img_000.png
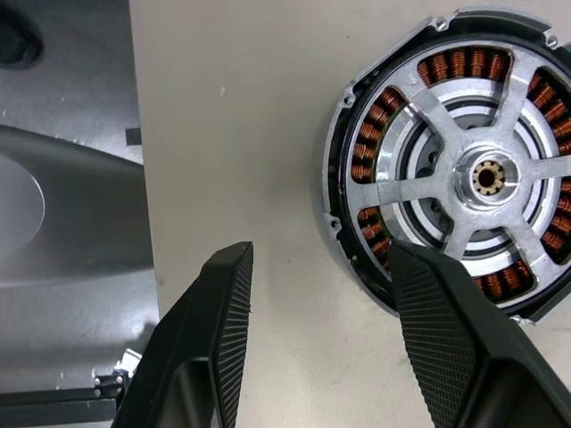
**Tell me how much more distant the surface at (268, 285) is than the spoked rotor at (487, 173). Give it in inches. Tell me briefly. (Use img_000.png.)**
0.8 inches more distance.

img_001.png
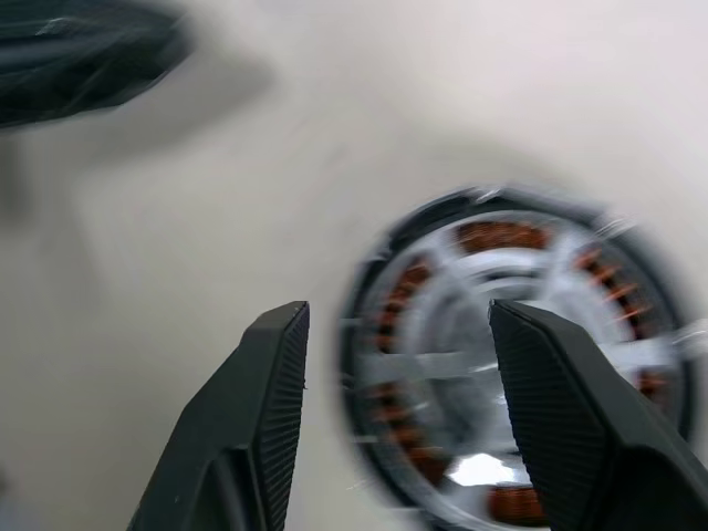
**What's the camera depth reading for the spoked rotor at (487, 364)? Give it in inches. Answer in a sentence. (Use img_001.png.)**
I'd estimate 4.4 inches.

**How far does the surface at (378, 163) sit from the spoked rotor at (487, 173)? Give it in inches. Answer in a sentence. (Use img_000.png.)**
That's roughly 1.4 inches.

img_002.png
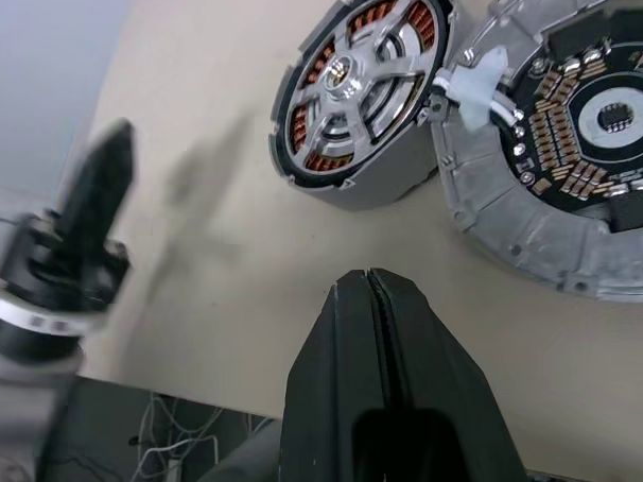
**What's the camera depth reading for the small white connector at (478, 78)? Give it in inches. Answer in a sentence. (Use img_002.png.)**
The depth is 4.7 inches.

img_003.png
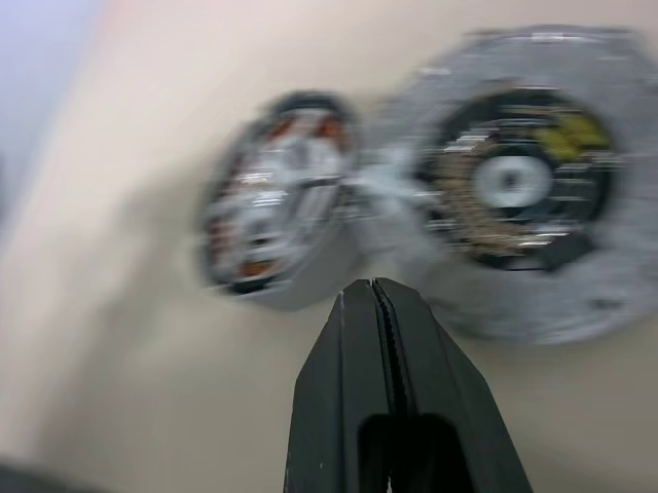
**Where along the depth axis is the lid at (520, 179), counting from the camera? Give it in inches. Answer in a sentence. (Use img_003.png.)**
The depth is 4.3 inches.

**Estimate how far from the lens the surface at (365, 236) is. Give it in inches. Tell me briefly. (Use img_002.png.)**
Approximately 6.7 inches.

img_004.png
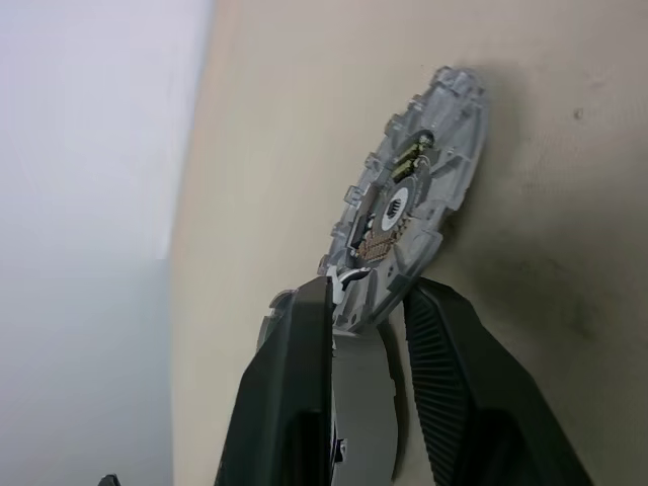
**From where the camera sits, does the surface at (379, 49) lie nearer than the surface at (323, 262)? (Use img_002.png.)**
Yes

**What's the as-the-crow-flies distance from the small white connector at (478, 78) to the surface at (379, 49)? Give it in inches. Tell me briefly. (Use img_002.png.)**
About 1.9 inches.

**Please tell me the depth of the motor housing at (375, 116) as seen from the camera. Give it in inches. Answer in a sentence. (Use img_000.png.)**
That's 4.5 inches.

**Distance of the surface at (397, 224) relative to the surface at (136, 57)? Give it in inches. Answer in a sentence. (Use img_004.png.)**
They're about 22.4 inches apart.

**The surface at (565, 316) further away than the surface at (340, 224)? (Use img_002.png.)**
No

